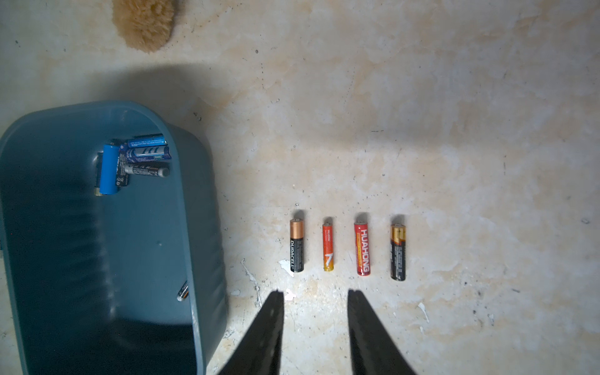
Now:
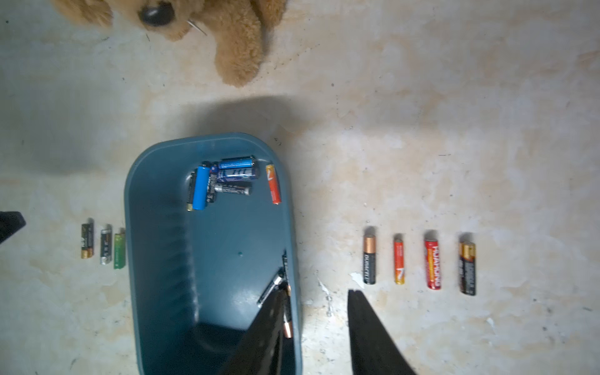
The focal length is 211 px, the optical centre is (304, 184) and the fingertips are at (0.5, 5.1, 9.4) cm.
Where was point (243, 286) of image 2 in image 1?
[163, 278]
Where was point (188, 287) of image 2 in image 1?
[101, 281]
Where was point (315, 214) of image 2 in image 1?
[240, 198]
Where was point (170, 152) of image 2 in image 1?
[64, 126]
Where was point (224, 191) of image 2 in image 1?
[135, 173]
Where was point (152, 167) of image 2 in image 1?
[36, 143]
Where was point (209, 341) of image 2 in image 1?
[128, 337]
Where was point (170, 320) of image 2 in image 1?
[74, 317]
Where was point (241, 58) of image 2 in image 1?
[141, 14]
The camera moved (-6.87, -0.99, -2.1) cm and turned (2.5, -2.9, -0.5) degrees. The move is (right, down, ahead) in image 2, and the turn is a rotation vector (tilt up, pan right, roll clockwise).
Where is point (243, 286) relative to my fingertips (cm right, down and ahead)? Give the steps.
Same point in image 1: (163, 278)
Lens distortion: small
Without the rotation = (163, 278) rotated by (-2.5, 2.9, 0.5) degrees = (174, 285)
Parallax in x = 174 - 243 = -69 px
Pixels from centre = 174 - 304 = -130 px
Depth = (focal length · move right - pixels from centre · move ahead) / parallax = (211 · (-6.87) - (-130) · (-2.1)) / (-69) = (-1449.57 - 273) / (-69) = -1722.57 / (-69) = 25.0 cm
Right of the camera ≈ -7.3 cm
Down from the camera ≈ 11.2 cm
Offset = (right, down, depth) - fingertips = (-7.3, 11.2, 25.0) - (0.5, 5.1, 9.4) = (-7.8, 6.1, 15.6) cm
Between the fingers? no
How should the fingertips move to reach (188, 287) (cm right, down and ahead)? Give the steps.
Same point in image 1: (101, 281)
Lens distortion: small
Without the rotation = (101, 281) rotated by (-2.5, 2.9, 0.5) degrees = (116, 286)
Parallax in x = 116 - 188 = -72 px
Pixels from centre = 116 - 304 = -188 px
Depth = (focal length · move right - pixels from centre · move ahead) / parallax = (211 · (-6.87) - (-188) · (-2.1)) / (-72) = (-1449.57 - 394.8) / (-72) = -1844.37 / (-72) = 25.6 cm
Right of the camera ≈ -14.2 cm
Down from the camera ≈ 11.7 cm
Offset = (right, down, depth) - fingertips = (-14.2, 11.7, 25.6) - (0.5, 5.1, 9.4) = (-14.7, 6.6, 16.2) cm
Between the fingers? no
